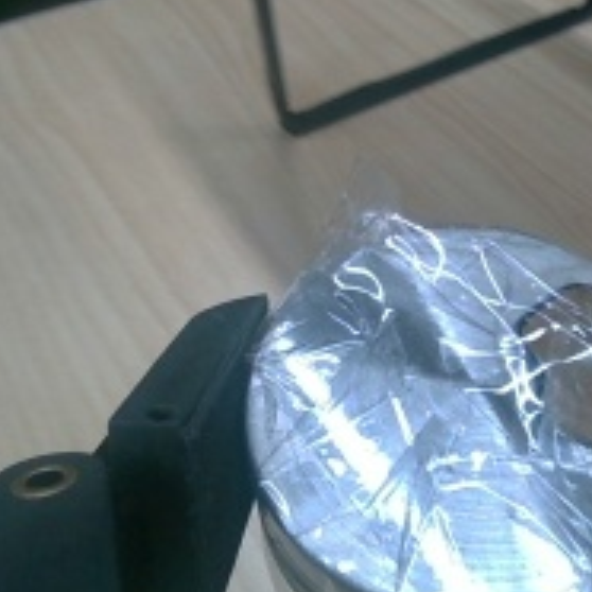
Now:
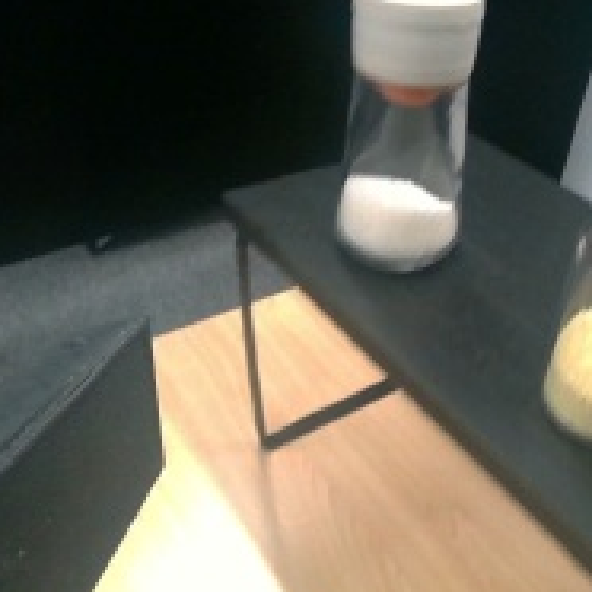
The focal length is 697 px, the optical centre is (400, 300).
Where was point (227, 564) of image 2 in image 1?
hidden
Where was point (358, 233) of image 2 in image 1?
out of view
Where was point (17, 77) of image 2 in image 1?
out of view
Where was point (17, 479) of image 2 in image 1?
on the gripper
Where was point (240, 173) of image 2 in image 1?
out of view
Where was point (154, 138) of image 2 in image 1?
out of view
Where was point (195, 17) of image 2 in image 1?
out of view
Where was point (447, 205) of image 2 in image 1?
out of view
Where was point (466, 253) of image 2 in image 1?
out of view
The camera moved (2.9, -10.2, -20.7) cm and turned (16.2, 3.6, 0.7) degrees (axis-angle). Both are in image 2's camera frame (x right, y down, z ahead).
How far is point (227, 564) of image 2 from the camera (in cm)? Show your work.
Same point in image 1: hidden, so can't triangulate
Depth by eye ≈ 48.1 cm
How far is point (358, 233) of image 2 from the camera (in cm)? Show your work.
Same point in image 1: out of view, so can't triangulate
Depth by eye ≈ 36.5 cm
